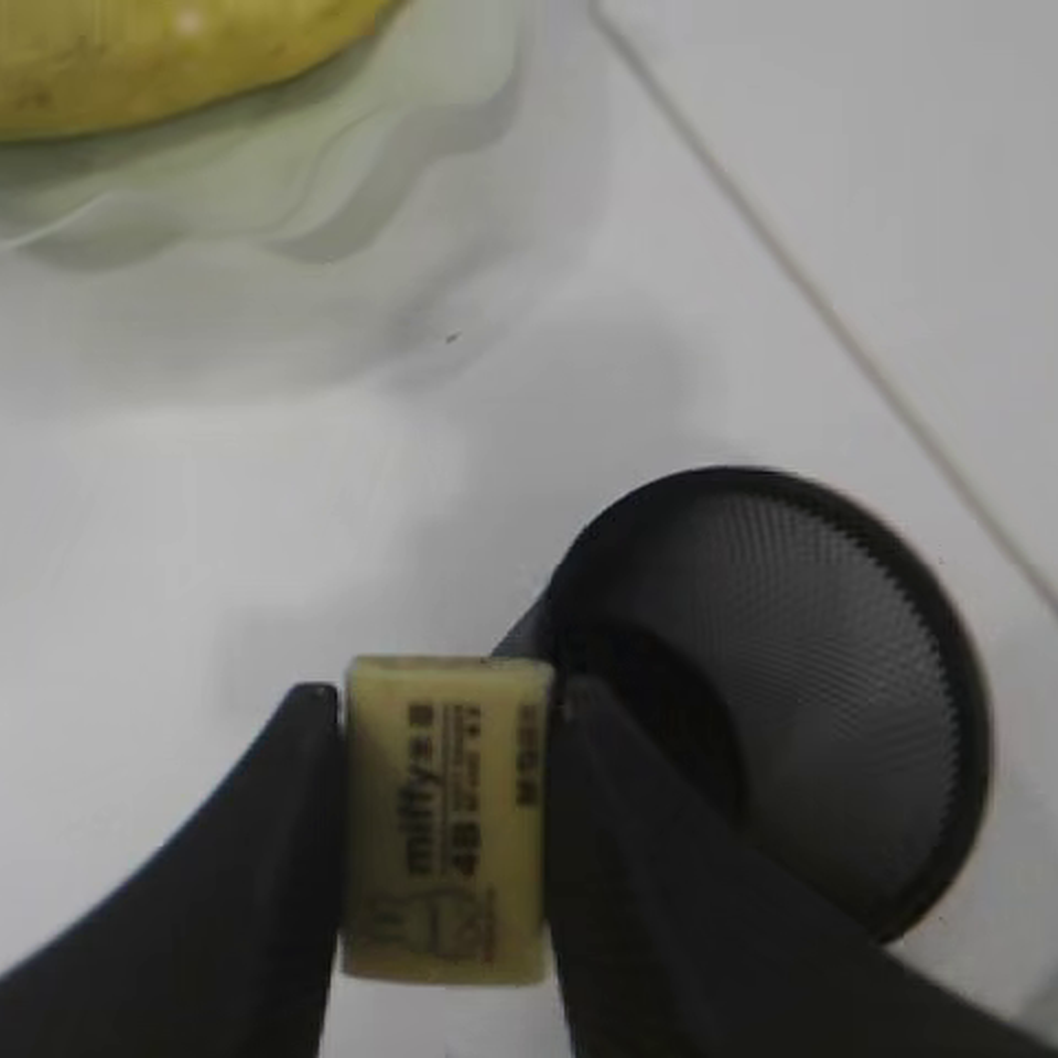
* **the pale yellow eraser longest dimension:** 3.3 cm
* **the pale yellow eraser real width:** 2.0 cm
